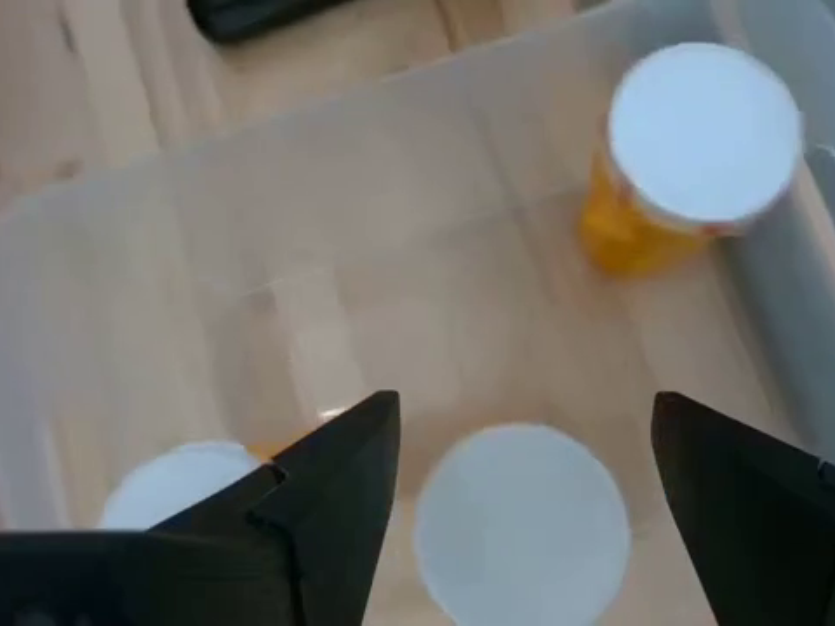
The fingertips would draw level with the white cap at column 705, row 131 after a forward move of 0.039 m.
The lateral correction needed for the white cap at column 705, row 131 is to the right.
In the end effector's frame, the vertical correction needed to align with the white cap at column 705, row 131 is 0.051 m up.
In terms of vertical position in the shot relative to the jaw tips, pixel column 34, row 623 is further down.
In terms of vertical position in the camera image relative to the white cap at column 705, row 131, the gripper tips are further down.
